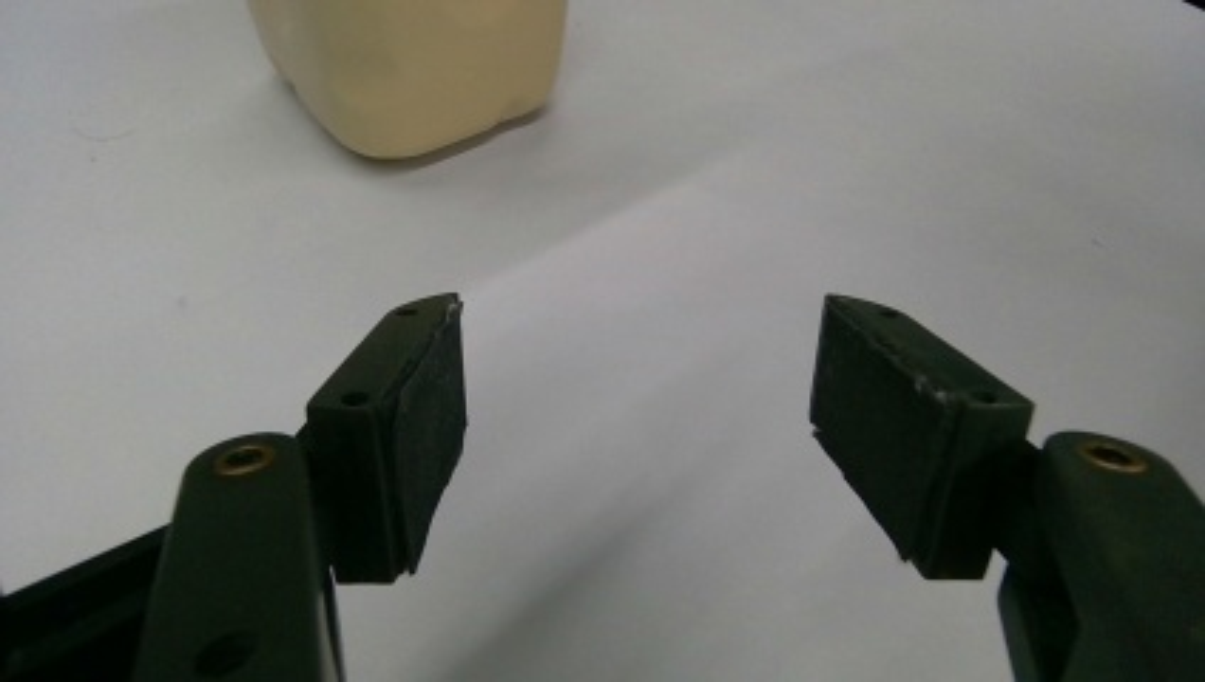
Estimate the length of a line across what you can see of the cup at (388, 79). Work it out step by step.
Physical size ≈ 8.6 cm
Opposite edges: (285, 79), (555, 79)
Apparent size = 555 - 285 = 270 px
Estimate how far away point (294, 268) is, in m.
0.171
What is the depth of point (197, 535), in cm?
5.8
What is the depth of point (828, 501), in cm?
15.5
